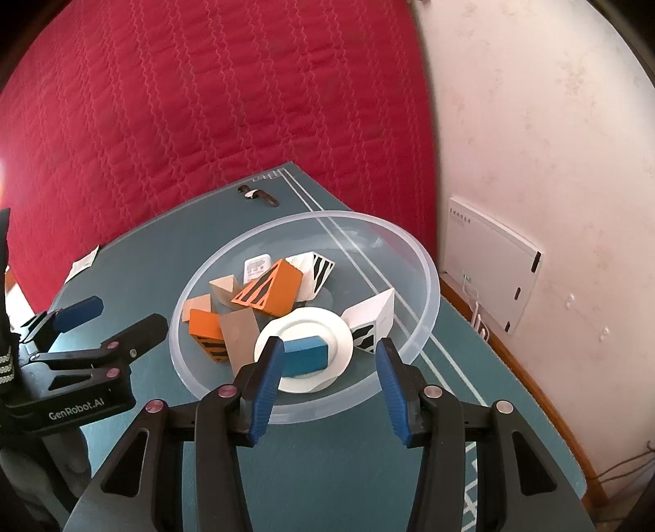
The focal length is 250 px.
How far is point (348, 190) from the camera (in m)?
0.71
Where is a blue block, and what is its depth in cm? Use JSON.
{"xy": [305, 354], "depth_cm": 13.8}
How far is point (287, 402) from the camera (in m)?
0.15
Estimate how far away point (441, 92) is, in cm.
57.8
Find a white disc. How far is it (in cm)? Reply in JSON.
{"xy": [311, 323], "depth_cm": 17.7}
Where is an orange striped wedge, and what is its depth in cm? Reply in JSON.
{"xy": [272, 289], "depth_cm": 18.2}
